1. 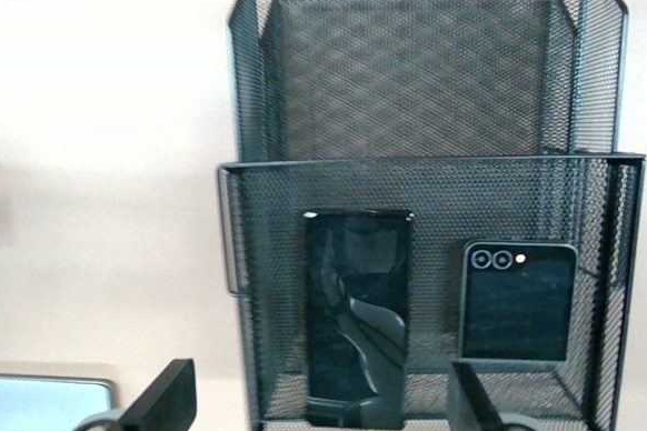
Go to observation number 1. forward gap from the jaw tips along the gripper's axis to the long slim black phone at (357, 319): 0.12 meters
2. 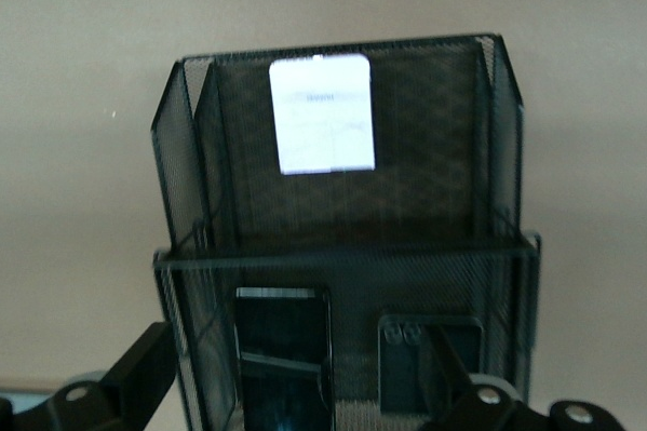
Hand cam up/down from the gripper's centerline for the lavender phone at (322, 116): up
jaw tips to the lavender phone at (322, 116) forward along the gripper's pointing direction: 0.23 meters
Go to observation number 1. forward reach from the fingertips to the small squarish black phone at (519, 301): 0.11 meters
